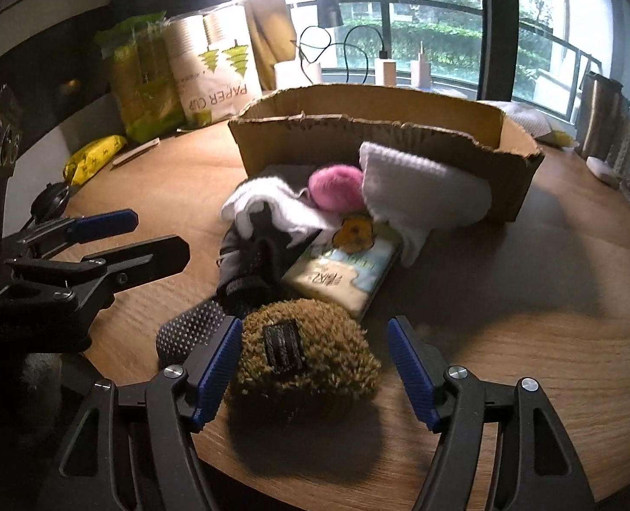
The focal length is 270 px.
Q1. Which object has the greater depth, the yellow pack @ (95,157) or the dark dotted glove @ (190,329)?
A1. yellow pack

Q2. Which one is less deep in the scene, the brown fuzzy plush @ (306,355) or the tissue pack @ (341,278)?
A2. brown fuzzy plush

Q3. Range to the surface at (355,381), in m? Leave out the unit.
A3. 0.103

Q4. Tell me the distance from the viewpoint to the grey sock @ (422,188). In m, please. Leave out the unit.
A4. 0.143

